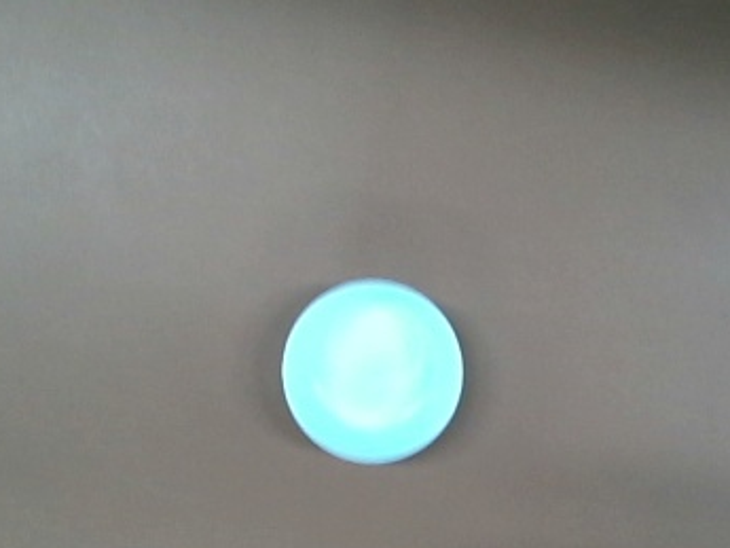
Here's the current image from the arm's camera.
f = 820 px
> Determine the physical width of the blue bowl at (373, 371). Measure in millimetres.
123mm, roughly.
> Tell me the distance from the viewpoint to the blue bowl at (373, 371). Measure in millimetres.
It's about 587mm away.
